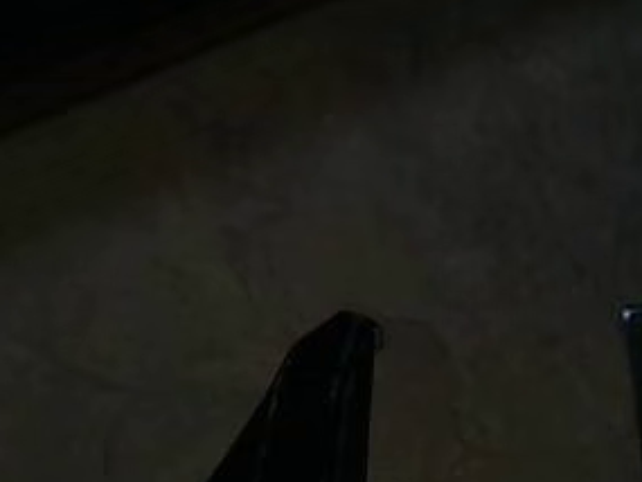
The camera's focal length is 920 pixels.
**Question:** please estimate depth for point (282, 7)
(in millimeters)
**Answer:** 281 mm

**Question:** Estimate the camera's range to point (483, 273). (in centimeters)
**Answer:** 36.6 cm

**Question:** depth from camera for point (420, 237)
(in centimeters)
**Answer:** 34.7 cm

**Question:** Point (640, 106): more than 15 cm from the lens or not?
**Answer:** Yes

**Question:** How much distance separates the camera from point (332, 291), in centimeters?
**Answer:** 34.9 cm

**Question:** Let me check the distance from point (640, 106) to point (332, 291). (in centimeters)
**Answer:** 14.0 cm

